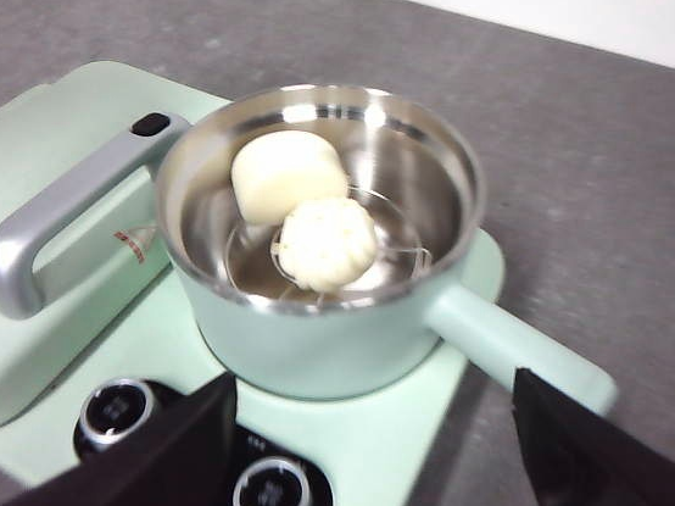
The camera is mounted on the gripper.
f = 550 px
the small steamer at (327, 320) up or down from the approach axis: down
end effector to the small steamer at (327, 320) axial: 0.098 m
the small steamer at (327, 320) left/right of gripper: left
